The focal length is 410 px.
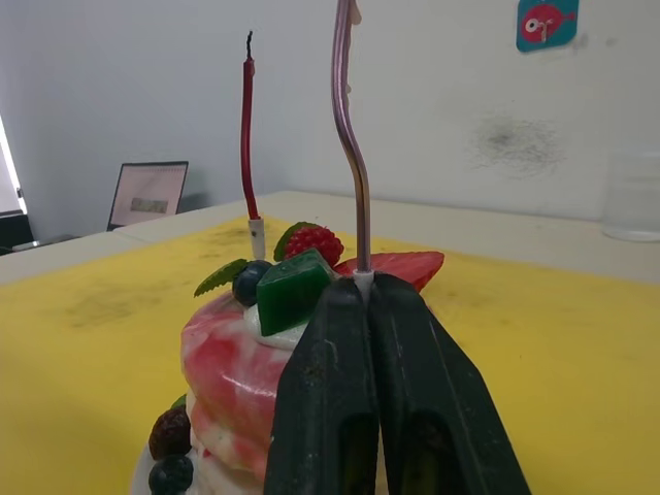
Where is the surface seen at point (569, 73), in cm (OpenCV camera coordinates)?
(31.5, -22.3, 51.8)

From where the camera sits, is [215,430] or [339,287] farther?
[215,430]

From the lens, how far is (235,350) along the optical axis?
0.390ft

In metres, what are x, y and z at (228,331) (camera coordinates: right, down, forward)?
(-0.031, 0.027, 0.125)

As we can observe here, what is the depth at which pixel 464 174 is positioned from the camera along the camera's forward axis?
0.65m

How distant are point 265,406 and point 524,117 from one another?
0.59 metres

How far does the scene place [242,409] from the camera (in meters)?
0.11

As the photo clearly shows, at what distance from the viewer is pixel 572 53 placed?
0.51 metres

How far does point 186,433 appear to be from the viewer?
14.6 centimetres

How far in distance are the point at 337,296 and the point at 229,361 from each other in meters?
0.05

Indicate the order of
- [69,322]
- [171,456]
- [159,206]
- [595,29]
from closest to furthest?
[171,456]
[69,322]
[595,29]
[159,206]

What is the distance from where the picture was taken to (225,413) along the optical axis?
0.11 meters

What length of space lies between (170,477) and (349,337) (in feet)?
0.35

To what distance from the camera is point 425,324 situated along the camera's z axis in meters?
0.07

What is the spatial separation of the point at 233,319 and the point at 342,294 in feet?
0.19

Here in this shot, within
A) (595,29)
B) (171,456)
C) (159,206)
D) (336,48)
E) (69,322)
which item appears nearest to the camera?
(336,48)

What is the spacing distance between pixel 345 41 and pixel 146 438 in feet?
0.56

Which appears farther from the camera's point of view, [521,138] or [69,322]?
[521,138]

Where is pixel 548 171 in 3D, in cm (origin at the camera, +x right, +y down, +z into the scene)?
(30.9, -10.2, 56.1)

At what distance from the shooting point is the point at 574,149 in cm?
53.3

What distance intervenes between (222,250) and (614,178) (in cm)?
49.7

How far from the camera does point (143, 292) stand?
0.34m

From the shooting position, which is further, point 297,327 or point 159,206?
point 159,206
